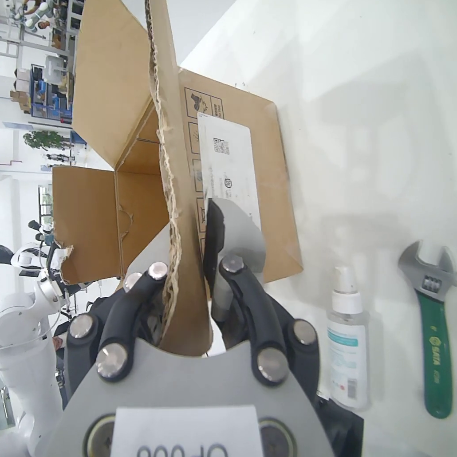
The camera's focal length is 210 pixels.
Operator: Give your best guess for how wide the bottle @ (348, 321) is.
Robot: Around 3.5 centimeters across.
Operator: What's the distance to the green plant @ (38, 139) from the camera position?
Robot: The green plant @ (38, 139) sits about 525.4 centimeters away.
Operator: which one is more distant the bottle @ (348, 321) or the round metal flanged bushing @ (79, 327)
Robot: The bottle, it's more distant.
